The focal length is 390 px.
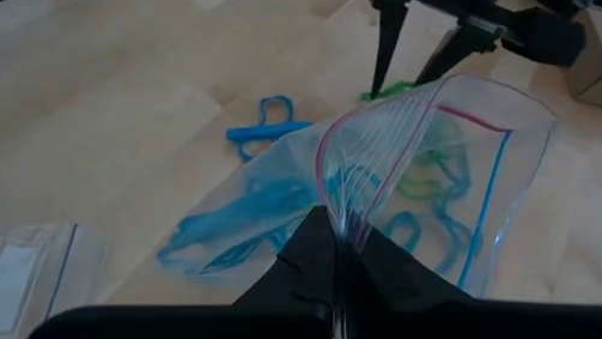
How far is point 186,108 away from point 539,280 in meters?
0.318

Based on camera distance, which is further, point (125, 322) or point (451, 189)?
point (451, 189)

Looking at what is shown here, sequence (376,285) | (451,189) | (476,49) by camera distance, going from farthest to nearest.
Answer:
(451,189)
(476,49)
(376,285)

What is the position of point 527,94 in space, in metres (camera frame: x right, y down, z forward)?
(0.250, -0.083, 0.430)

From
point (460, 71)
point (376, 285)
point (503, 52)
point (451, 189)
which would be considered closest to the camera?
point (376, 285)

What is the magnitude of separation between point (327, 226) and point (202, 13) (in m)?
0.334

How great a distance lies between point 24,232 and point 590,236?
0.447 meters

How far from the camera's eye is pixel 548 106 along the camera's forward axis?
16.92 inches

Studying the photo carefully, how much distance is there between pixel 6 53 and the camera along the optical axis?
0.954ft

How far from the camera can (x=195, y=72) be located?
0.328 meters

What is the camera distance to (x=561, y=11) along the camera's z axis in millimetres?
513

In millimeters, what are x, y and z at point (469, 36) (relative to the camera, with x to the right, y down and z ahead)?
(115, -91, 264)

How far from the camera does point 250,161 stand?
0.282 meters

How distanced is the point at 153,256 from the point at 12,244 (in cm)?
7.9

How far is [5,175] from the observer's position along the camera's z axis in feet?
0.820

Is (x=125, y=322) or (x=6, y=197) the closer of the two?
(x=125, y=322)

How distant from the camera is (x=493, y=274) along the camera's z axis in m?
0.311

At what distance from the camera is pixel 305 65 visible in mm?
365

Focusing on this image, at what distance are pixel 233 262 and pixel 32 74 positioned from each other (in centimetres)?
21.2

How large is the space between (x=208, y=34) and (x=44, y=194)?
7.61 inches

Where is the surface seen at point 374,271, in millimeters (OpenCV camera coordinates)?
(13, 18, 68)

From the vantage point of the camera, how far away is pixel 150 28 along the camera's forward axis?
1.111 feet

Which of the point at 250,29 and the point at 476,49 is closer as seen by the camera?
the point at 476,49
